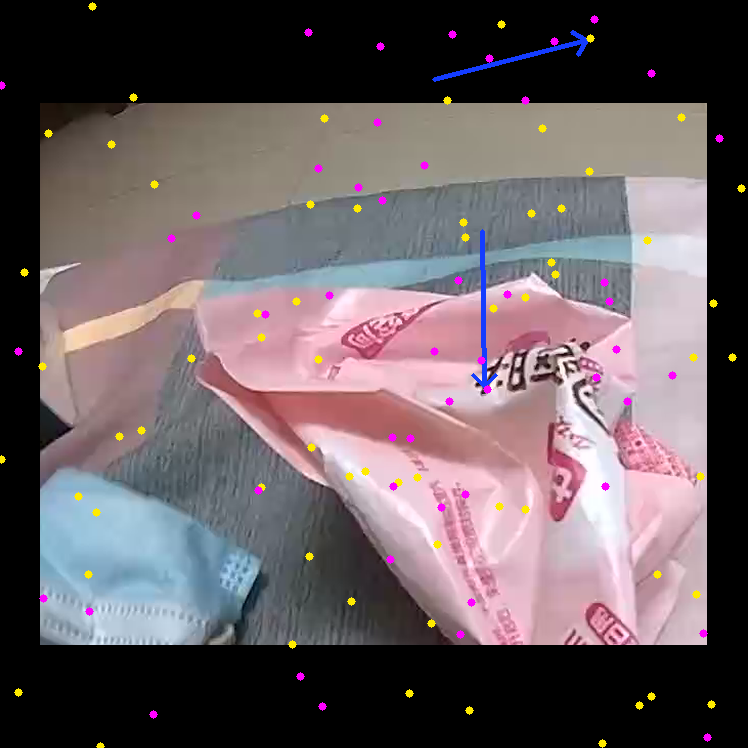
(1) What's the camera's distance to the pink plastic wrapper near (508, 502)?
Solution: 94 millimeters
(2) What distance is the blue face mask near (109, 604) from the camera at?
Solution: 129 millimeters
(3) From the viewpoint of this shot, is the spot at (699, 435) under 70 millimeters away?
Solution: no
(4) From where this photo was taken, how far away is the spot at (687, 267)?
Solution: 178 millimeters
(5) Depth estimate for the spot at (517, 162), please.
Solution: 1080 millimeters
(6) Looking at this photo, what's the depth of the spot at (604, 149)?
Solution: 1049 millimeters
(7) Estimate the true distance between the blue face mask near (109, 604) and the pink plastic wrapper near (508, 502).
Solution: 95 millimeters
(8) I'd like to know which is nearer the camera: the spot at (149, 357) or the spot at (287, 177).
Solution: the spot at (149, 357)
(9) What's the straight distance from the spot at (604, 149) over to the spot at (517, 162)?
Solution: 158 millimeters
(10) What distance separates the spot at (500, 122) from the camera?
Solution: 1189 millimeters
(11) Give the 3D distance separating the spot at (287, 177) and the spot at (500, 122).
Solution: 437 millimeters
